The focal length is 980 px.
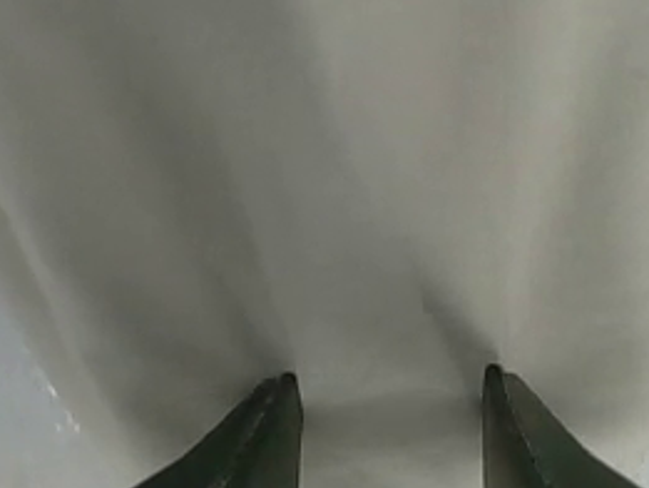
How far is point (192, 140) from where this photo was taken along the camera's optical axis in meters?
0.133

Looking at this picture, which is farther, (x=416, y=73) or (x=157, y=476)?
(x=416, y=73)

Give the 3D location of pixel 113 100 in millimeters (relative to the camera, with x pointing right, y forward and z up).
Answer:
(-27, 130, 18)

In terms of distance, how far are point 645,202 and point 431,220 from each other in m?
0.034

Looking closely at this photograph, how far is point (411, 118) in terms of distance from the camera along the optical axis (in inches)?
5.37

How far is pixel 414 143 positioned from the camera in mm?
138

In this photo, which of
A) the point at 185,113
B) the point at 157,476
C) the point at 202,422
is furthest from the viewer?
the point at 202,422

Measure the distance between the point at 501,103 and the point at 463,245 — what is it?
2.2 cm

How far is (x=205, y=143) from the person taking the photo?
134 millimetres

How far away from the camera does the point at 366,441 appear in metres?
0.159

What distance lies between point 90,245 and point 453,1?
0.195 feet

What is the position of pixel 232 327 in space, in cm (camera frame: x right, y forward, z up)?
(-1.3, 14.6, -1.2)

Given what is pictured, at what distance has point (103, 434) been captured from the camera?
0.504ft

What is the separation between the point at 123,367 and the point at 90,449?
0.058 feet

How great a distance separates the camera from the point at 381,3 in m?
0.129

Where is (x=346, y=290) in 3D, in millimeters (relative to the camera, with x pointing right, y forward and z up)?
(4, 147, -7)

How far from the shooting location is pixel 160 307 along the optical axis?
0.143 meters

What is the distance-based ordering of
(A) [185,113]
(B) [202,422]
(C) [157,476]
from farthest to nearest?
(B) [202,422] > (A) [185,113] > (C) [157,476]

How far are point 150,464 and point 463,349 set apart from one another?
5.3cm

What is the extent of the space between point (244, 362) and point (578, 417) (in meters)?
0.060

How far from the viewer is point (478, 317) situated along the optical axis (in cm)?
15.3

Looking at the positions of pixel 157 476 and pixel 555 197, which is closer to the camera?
pixel 157 476
